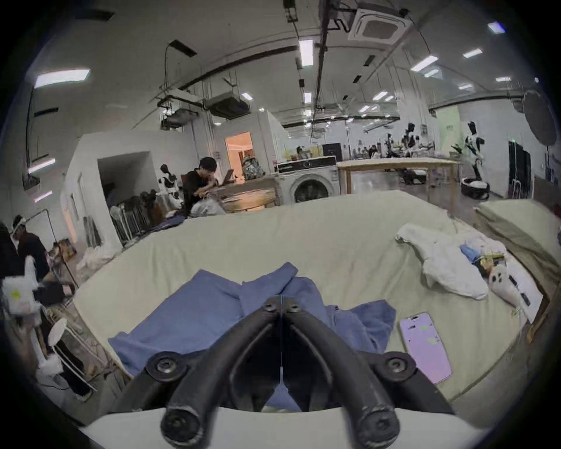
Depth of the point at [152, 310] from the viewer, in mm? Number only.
366
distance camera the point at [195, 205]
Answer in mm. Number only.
1940
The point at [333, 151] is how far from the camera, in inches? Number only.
289
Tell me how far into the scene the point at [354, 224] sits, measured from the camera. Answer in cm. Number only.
65
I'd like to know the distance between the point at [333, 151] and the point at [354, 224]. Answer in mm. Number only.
7916
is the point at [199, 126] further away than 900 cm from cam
No
